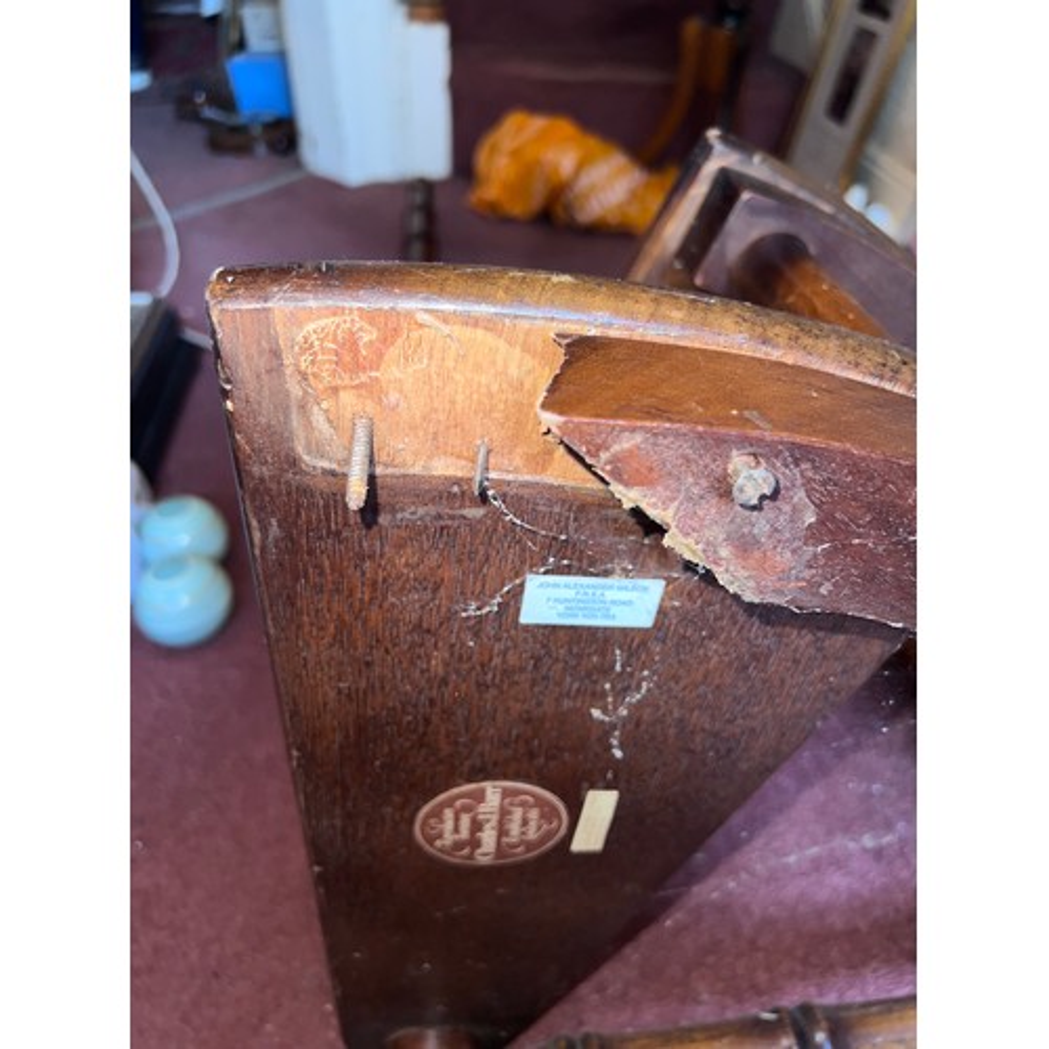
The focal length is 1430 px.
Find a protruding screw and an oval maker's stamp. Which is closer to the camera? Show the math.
Protruding screw: at (359, 462), depth ≈ 39.4 cm
Oval maker's stamp: at (491, 823), depth ≈ 53.7 cm
Compare the depths: 39.4 < 53.7
Closer to the camera: protruding screw
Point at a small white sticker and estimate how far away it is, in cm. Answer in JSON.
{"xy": [590, 601], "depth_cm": 44.9}
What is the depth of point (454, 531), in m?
0.43
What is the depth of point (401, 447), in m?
0.41
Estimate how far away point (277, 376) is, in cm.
39.2
